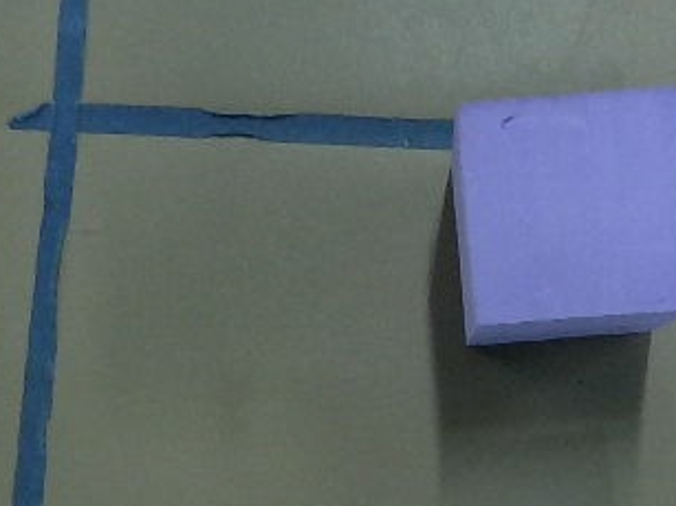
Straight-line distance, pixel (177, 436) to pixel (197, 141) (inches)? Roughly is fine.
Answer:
4 in
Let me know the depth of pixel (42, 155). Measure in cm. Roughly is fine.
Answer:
34 cm
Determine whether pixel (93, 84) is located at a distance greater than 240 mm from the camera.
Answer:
yes
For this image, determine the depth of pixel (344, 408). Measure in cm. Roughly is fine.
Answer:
32 cm
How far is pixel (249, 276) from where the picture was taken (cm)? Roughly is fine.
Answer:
33 cm
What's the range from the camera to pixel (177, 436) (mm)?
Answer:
324 mm
